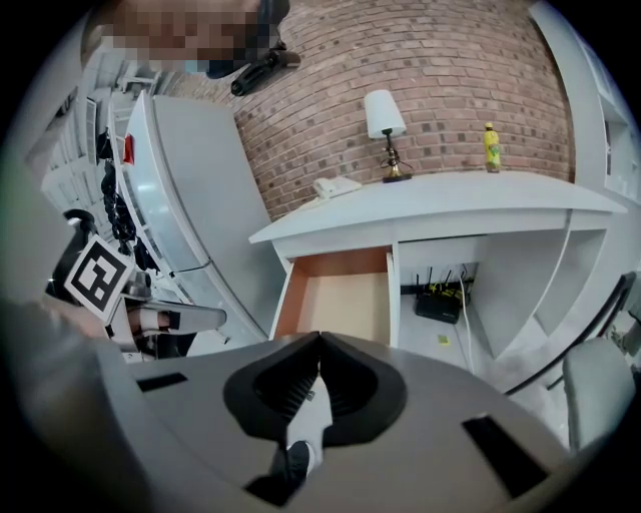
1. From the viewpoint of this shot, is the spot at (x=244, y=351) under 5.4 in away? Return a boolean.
True
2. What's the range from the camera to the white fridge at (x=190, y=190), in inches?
Around 18.6 in
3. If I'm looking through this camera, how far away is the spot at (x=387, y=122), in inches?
Around 16.7 in
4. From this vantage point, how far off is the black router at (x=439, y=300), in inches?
Around 30.3 in
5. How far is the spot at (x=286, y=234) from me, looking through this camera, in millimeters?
Around 309 mm
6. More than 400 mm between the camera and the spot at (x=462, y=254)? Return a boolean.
True
